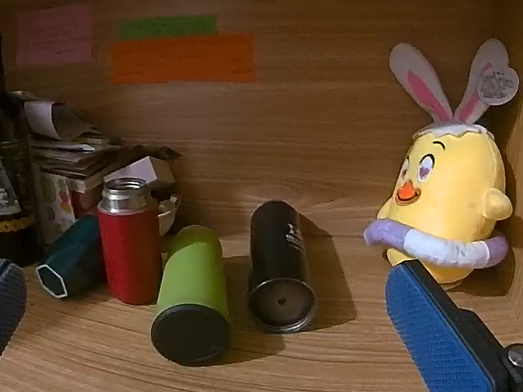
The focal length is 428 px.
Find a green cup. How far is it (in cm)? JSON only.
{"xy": [194, 295], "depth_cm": 33.5}
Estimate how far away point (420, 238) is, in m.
0.362
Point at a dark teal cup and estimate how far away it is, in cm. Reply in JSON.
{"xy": [72, 257], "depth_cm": 42.9}
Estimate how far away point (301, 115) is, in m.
0.545
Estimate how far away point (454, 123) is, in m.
0.411
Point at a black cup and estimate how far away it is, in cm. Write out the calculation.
Pixel: (280, 268)
Edge pixels: (251, 266), (308, 266)
Size in the image = 308 − 251 = 57 px
True size ≈ 5.5 cm
Depth = focal length × true size ÷ size in the image = 428 × 5.5 ÷ 57 = 41.3 cm
